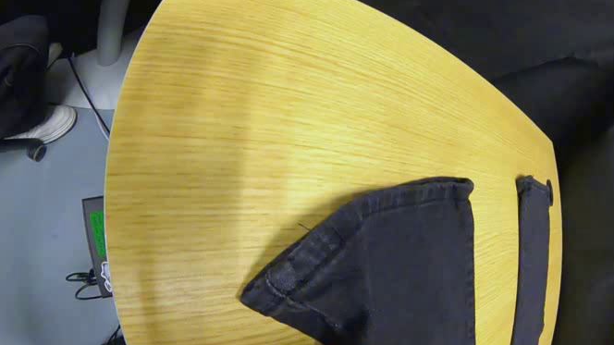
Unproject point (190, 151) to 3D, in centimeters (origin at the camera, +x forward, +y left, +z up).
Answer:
(11.6, 4.8, 1.2)

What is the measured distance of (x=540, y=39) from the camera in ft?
1.493

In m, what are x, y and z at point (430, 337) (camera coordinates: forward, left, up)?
(0.153, -0.080, -0.121)

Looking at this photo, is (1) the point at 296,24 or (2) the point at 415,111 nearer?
(1) the point at 296,24

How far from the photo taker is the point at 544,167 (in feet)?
1.317

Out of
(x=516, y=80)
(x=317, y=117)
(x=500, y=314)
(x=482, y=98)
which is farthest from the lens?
(x=516, y=80)

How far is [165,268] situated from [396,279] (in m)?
0.120

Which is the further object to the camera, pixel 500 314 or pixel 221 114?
pixel 500 314

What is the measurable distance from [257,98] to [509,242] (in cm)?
29.2

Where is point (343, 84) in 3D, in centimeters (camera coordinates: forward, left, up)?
(16.9, -2.0, 6.0)

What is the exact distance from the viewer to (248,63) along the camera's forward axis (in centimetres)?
13.9

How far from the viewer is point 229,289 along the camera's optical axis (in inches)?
4.34

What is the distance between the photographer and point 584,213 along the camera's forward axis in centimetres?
42.4

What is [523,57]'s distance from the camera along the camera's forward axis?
0.522 meters

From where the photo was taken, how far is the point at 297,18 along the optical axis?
16.2 cm

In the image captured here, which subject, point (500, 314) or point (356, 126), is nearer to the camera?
point (356, 126)

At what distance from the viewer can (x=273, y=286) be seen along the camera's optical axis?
0.378 feet

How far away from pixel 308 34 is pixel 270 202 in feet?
0.382

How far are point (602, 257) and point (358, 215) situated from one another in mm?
641

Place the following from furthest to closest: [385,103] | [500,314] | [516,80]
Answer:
1. [516,80]
2. [500,314]
3. [385,103]

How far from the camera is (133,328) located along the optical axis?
0.282 ft

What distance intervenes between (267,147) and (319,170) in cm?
2.9

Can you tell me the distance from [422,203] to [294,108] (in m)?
0.099
